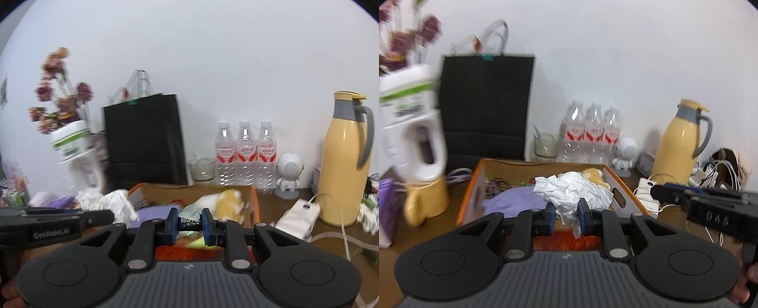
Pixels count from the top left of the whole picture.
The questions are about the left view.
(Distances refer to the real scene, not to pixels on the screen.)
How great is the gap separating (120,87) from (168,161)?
35.9 centimetres

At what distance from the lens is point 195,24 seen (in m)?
0.426

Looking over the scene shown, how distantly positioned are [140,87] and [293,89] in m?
0.506

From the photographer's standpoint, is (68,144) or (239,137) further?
(239,137)

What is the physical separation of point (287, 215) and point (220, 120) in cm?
34.1

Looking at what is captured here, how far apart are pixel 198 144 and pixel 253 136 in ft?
0.602

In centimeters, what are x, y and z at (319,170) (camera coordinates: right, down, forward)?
(41.0, -0.3, 45.1)

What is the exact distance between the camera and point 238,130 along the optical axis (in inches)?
20.42

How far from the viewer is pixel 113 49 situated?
1.716 feet

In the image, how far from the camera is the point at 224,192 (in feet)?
1.349

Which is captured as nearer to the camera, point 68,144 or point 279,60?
point 68,144

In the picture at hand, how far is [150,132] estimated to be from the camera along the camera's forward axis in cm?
49.0

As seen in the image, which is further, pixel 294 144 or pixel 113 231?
pixel 294 144

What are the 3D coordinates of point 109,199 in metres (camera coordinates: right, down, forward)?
(-0.101, 0.036, 0.203)

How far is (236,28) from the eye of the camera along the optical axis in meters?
0.399

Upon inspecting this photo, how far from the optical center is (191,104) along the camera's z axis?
21.13 inches

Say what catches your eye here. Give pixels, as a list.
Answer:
- small black wrapped candy (188,222)
- yellow thermos (343,161)

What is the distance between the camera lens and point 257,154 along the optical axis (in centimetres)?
48.5
